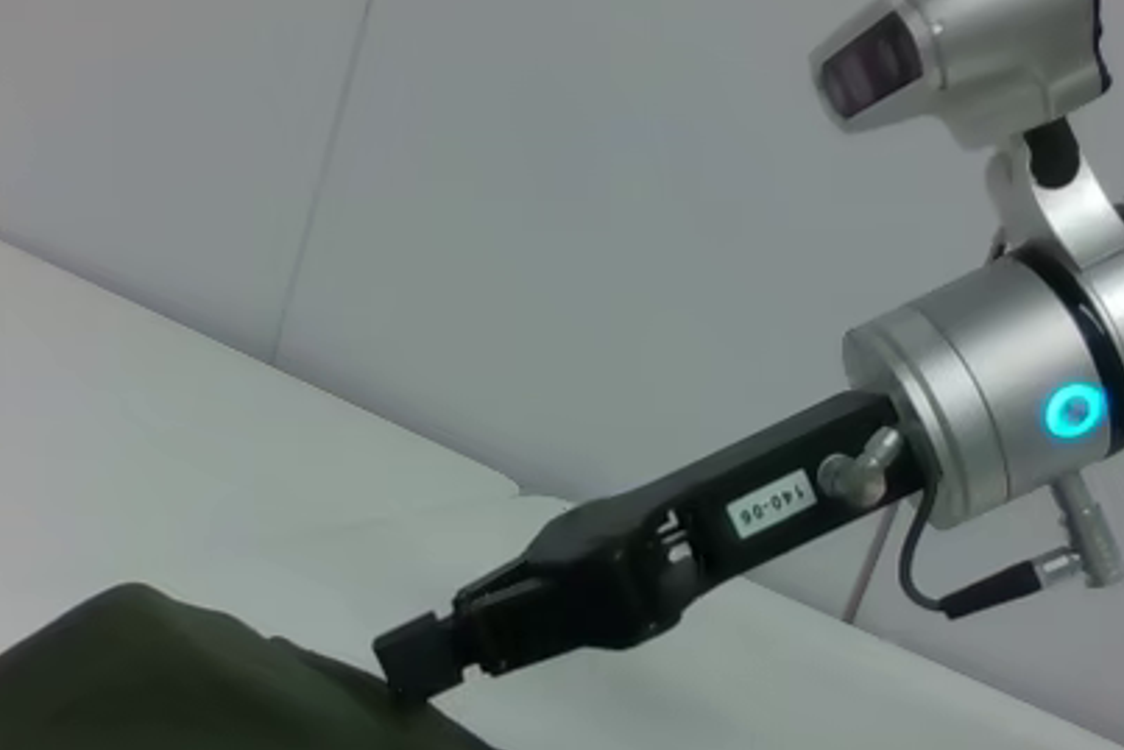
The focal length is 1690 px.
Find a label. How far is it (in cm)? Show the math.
Position in the image: (782, 497)
Endpoints: (732, 525), (811, 485)
Size in pixels = sqrt((811 - 732)^2 + (525 - 485)^2) = 89 px
True size ≈ 2.4 cm
Distance = focal length * true size / size in pixels = 1690 * 2.4 / 89 = 45.6 cm
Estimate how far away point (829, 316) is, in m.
0.875
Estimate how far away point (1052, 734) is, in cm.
80.1
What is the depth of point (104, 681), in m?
0.520
